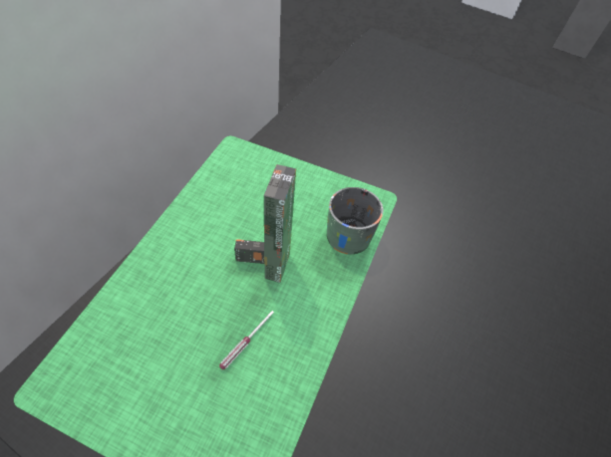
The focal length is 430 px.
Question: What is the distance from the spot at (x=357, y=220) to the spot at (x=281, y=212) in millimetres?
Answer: 281 mm

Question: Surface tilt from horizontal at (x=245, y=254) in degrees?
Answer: 89°

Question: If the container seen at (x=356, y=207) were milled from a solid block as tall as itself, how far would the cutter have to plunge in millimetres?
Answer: 84 mm

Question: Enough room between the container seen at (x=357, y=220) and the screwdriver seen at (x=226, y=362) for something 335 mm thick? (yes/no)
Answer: No

